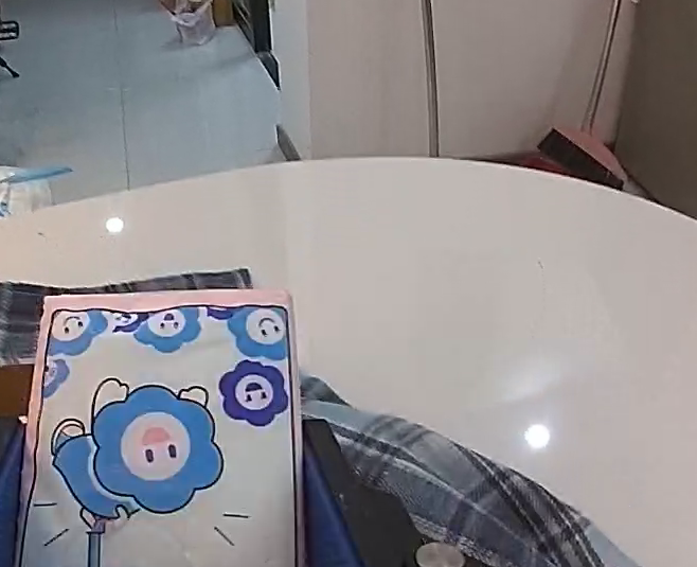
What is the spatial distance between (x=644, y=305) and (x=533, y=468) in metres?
0.128

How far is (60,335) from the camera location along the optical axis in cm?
11.1

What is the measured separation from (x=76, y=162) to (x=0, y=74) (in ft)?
3.018

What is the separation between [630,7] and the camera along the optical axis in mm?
1528

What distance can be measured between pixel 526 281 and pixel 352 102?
47.65 inches

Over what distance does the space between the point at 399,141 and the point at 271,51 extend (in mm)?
1053

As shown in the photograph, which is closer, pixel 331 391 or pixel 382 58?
pixel 331 391

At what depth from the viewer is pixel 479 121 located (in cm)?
160.5

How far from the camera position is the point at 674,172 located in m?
1.584

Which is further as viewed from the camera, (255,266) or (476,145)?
(476,145)

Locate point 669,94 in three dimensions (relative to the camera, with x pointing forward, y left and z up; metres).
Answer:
(1.527, -0.884, 0.466)

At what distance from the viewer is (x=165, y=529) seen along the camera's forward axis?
3.80 inches

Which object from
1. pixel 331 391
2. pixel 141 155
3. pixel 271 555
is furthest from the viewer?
pixel 141 155

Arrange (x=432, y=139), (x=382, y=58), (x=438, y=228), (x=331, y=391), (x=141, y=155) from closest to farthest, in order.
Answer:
(x=331, y=391) < (x=438, y=228) < (x=382, y=58) < (x=432, y=139) < (x=141, y=155)

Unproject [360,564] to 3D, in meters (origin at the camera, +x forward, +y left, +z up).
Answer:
(0.080, -0.003, -0.036)

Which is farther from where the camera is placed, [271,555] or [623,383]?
[623,383]

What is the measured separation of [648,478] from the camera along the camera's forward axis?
25.1cm

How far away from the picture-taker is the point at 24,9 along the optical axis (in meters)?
2.966

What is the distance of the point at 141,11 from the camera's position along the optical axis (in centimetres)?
281.2

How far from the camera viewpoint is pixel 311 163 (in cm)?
41.2

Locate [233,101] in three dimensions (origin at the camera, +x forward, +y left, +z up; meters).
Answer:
(2.086, 0.366, 0.605)

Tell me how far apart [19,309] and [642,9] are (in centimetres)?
174.4

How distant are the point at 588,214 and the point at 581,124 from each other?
4.856 ft
